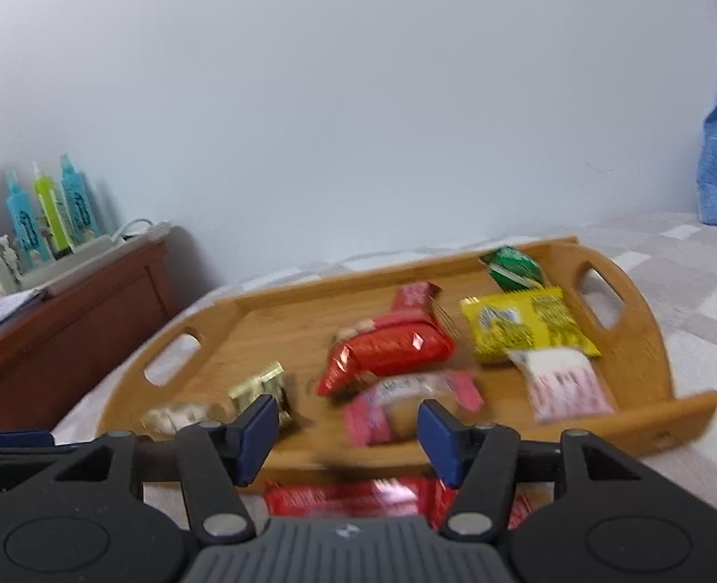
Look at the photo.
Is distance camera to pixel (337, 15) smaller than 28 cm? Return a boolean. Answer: false
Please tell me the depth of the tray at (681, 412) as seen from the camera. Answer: About 13.3 cm.
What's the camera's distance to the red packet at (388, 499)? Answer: Roughly 15.0 cm.
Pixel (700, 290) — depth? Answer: Somewhere near 25.8 cm.
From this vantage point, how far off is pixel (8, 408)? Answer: Close to 33.2 cm.
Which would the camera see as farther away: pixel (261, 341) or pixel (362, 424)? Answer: Looks like pixel (261, 341).
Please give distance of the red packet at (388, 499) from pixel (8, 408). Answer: Just about 44.1 cm.
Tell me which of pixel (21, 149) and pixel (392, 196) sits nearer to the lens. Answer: Pixel (392, 196), I think.
